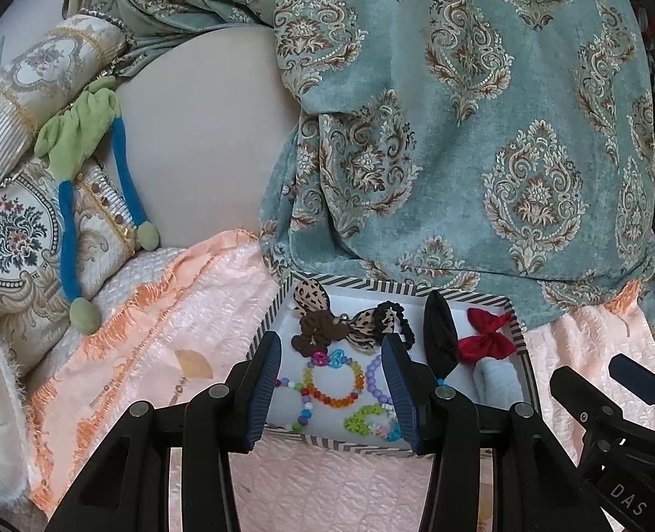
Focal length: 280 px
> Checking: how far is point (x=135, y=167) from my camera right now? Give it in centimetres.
54.3cm
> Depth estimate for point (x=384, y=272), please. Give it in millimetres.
431mm
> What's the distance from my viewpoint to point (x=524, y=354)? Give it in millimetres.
265mm
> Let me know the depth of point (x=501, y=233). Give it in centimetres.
37.8cm
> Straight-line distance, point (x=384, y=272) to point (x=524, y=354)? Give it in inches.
9.7in
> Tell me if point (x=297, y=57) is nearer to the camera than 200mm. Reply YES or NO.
NO
